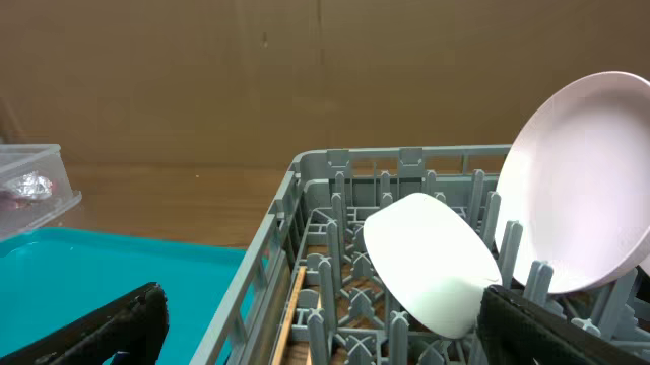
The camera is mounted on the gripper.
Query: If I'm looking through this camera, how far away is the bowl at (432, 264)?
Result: It's roughly 22.1 centimeters from the lens.
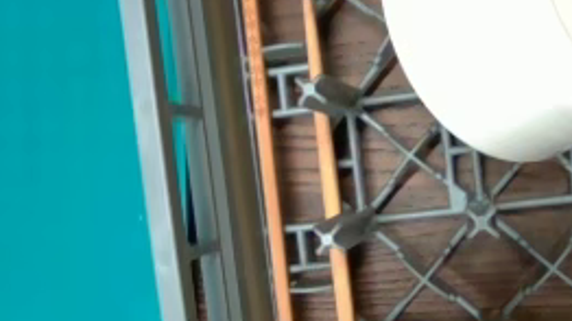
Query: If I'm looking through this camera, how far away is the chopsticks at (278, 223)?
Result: It's roughly 32.2 centimeters from the lens.
